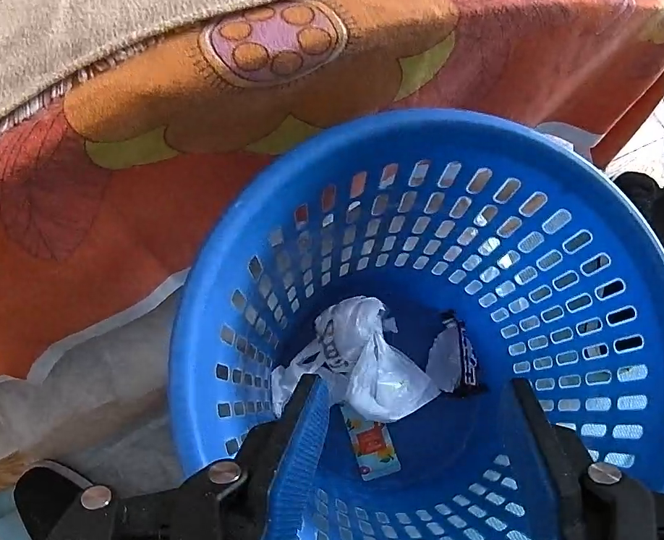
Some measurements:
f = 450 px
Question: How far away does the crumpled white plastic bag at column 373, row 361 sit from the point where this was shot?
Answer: ~0.377 m

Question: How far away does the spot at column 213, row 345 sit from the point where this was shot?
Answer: ~0.187 m

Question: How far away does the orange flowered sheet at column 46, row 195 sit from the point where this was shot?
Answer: ~0.147 m

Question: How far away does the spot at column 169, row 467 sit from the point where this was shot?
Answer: ~0.390 m

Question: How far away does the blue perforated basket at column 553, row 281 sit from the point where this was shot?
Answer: ~0.271 m

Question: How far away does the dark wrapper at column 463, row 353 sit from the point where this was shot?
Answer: ~0.399 m

